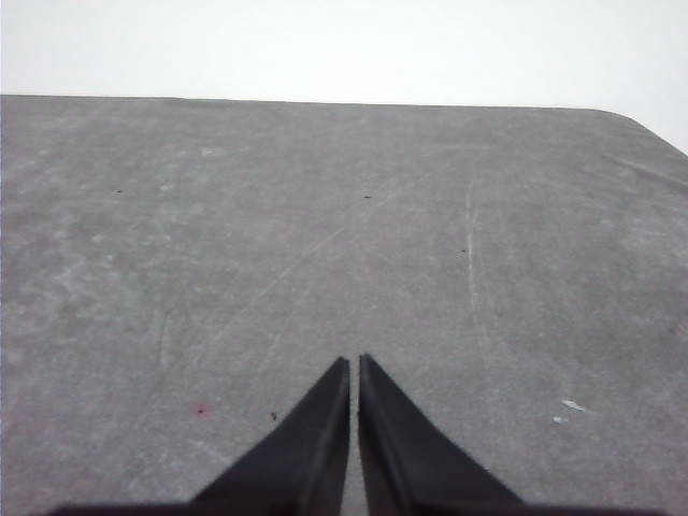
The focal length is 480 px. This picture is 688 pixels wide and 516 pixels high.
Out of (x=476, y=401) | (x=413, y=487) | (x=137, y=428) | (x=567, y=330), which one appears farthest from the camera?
(x=567, y=330)

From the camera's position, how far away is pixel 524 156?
21.71 inches

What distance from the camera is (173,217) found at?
40.8cm

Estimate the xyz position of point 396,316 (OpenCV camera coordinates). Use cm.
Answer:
(2.8, 3.9, 31.4)

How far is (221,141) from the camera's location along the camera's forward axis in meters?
0.56

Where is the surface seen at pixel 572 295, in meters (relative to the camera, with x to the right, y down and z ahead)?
(0.152, 0.027, 0.339)

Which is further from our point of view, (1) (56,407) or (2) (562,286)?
(2) (562,286)

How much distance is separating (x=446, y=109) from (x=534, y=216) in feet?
1.03

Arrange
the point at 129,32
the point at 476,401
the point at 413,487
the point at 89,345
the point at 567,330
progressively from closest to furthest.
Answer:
1. the point at 413,487
2. the point at 476,401
3. the point at 89,345
4. the point at 567,330
5. the point at 129,32

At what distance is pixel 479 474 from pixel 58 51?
2.521ft

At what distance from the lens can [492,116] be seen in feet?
2.21

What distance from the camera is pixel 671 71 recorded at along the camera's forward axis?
67.1 cm

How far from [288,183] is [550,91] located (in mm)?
433

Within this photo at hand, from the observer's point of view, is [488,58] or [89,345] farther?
[488,58]

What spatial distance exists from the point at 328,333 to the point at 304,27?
0.49m

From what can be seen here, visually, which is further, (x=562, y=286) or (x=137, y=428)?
(x=562, y=286)

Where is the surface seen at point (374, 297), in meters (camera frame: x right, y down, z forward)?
(0.014, 0.028, 0.329)

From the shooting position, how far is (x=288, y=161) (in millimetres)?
516

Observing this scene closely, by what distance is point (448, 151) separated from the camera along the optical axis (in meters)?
0.56

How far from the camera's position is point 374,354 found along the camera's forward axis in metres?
0.28

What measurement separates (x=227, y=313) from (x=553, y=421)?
0.20m

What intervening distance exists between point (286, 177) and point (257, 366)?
0.25 metres

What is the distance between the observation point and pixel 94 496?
0.21 m
